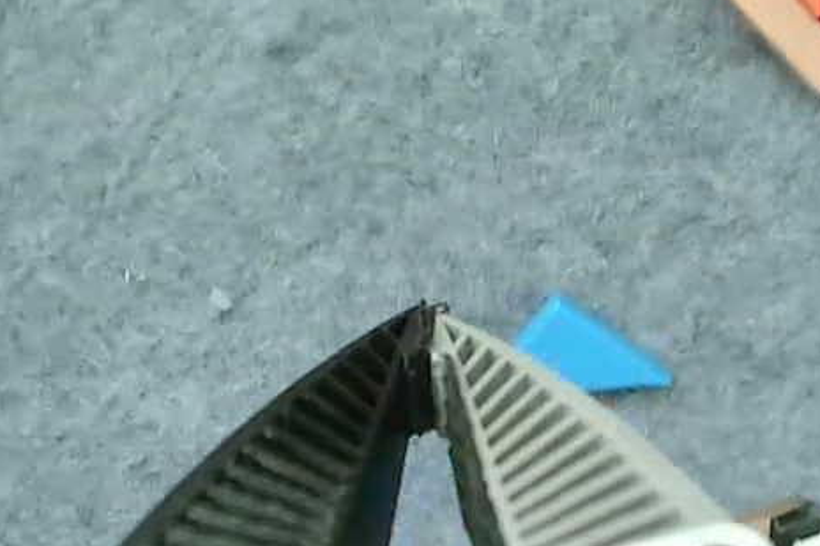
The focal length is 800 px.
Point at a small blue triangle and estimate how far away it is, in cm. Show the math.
Position in the image: (568, 340)
Edge pixels: (534, 318), (638, 388)
Size in the image = sqrt((638 - 534)^2 + (388 - 318)^2) = 125 px
Physical size ≈ 3.0 cm
Depth = focal length * physical size / size in the image = 800 * 3.0 / 125 = 19.2 cm
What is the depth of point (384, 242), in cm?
19.6
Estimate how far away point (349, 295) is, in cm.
20.0
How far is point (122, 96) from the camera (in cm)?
19.5
